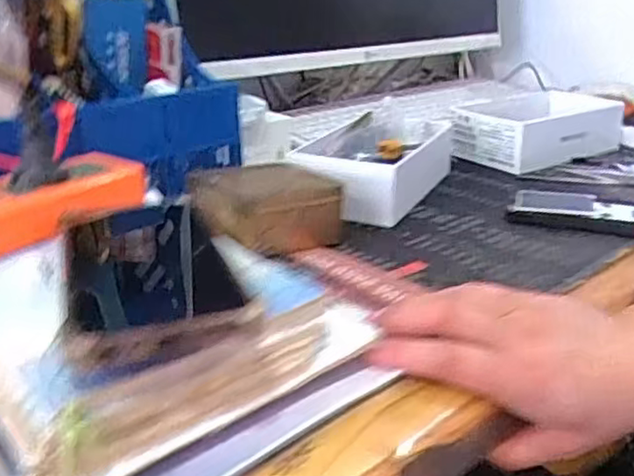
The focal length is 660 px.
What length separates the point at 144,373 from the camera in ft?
0.881

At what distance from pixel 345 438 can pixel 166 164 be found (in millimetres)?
327

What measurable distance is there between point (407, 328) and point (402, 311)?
1.0cm

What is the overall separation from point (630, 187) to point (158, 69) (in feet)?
1.528

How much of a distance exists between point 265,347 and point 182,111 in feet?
0.996

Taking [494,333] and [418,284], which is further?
[418,284]

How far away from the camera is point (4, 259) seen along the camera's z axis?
362mm

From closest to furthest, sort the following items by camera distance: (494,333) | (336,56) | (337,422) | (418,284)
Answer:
(337,422), (494,333), (418,284), (336,56)

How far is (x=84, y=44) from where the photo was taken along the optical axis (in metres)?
0.599

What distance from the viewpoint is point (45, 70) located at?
0.588 metres

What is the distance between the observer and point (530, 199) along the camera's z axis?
559mm

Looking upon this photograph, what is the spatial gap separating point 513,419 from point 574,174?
38.9cm

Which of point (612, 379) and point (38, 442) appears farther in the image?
point (612, 379)

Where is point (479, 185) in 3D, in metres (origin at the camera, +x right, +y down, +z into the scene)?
(0.158, -0.051, 0.636)

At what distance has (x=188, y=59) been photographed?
64.6 centimetres

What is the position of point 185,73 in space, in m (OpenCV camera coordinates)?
(-0.129, -0.162, 0.646)

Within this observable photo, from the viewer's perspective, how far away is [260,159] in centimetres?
68.4

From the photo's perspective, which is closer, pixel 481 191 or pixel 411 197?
pixel 481 191

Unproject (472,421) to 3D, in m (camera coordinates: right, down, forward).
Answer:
(0.078, 0.091, 0.330)

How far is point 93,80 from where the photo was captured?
0.618 meters

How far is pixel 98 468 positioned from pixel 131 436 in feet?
0.055

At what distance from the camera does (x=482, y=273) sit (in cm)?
46.7

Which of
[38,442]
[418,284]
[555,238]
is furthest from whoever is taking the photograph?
[555,238]
